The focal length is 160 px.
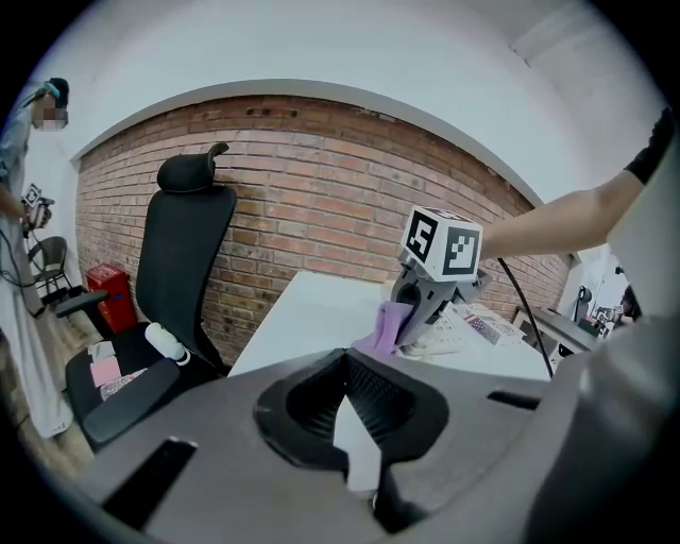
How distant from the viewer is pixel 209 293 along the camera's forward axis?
63.2cm

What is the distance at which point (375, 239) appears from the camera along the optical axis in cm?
63.1

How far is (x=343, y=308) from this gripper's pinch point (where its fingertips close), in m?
0.30

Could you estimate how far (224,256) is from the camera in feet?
1.96

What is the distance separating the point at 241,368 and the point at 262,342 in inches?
2.34

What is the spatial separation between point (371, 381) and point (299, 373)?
0.04 m

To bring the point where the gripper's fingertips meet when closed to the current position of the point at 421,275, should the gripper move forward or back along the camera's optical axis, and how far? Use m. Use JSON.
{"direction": "forward", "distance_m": 0.089}

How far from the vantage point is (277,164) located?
52.6 centimetres

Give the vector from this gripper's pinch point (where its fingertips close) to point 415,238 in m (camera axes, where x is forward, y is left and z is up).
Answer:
(0.079, -0.086, 0.094)

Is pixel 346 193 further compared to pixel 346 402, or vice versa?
pixel 346 193

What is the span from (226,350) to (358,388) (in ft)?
3.21

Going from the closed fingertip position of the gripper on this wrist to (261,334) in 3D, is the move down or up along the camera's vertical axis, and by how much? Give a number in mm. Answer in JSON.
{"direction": "down", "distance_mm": 56}

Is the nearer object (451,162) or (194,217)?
(194,217)

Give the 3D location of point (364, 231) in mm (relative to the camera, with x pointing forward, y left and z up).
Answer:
(619, -92, 157)

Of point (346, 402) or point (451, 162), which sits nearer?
point (346, 402)

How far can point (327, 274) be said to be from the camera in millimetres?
652

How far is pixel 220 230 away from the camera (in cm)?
34.9

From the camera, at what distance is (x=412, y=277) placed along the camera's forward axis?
0.768ft

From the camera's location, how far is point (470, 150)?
49.2 centimetres

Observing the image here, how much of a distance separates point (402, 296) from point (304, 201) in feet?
1.65

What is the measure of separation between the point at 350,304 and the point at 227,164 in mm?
722

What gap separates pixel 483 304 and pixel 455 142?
0.89 meters

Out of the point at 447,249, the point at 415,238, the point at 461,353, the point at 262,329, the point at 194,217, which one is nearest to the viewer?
the point at 447,249

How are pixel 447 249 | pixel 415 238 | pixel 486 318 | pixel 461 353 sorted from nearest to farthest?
pixel 447 249 < pixel 415 238 < pixel 461 353 < pixel 486 318

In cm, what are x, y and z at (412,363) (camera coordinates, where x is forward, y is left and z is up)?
(7.8, -3.9, -5.2)

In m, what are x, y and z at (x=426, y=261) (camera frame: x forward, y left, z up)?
(0.170, -0.096, 0.010)

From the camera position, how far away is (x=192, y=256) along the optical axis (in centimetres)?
35.2
